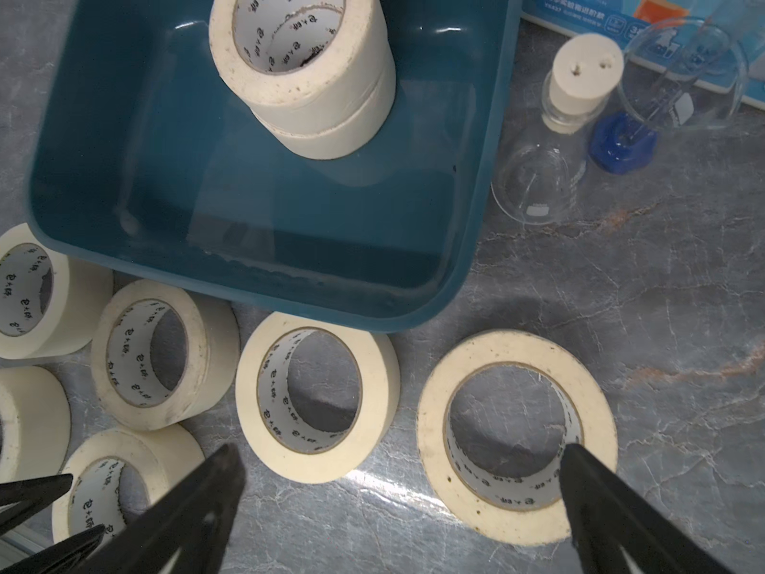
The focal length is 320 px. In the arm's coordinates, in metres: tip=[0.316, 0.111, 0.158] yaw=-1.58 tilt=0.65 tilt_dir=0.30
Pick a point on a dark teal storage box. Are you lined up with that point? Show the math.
Dark teal storage box: pixel (61, 198)
Spot straight below the gripper: (438, 393)
Error right in the picture ≈ -0.314 m
Error up in the picture ≈ 0.135 m
Picture right, in the arm's axes = (cos(yaw), sin(yaw)) = (cos(-1.58), sin(-1.58)) = (-0.009, -1.000)
Picture up, in the arm's axes = (-sin(yaw), cos(yaw)) = (1.000, -0.009)
Move = error right × picture right + error up × picture up = -0.314 × (-0.009, -1.000) + 0.135 × (1.000, -0.009) = (0.138, 0.313) m
Goal = tip + move = (0.316, 0.111) + (0.138, 0.313) = (0.454, 0.424) m
Distance to move = √(0.138² + 0.313²) = 0.342 m
Lined up (within 0.02 m)? 0.342 ≥ 0.02, so no
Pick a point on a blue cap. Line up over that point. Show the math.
Blue cap: pixel (623, 141)
Spot straight below the gripper: (438, 393)
Error right in the picture ≈ 0.125 m
Error up in the picture ≈ 0.156 m
Picture right, in the arm's axes = (cos(yaw), sin(yaw)) = (cos(-1.58), sin(-1.58)) = (-0.009, -1.000)
Picture up, in the arm's axes = (-sin(yaw), cos(yaw)) = (1.000, -0.009)
Move = error right × picture right + error up × picture up = 0.125 × (-0.009, -1.000) + 0.156 × (1.000, -0.009) = (0.155, -0.126) m
Goal = tip + move = (0.316, 0.111) + (0.155, -0.126) = (0.471, -0.015) m
Distance to move = √(0.155² + (-0.126)²) = 0.200 m
Lined up already (within 0.02 m)? 0.200 ≥ 0.02, so no
